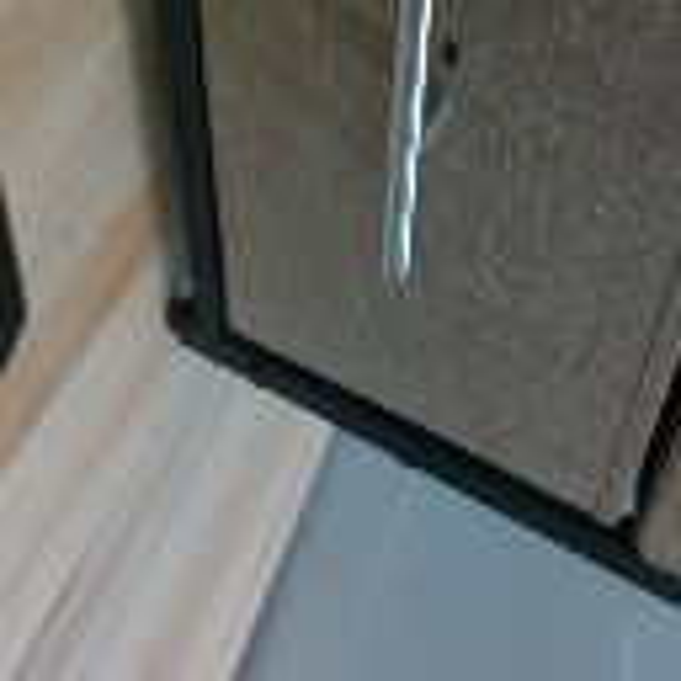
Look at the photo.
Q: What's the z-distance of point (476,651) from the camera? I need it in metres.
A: 0.617m
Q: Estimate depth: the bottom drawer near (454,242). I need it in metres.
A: 0.245m
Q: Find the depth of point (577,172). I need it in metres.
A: 0.214m
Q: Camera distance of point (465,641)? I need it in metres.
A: 0.622m
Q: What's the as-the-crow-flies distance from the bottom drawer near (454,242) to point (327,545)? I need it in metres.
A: 0.463m
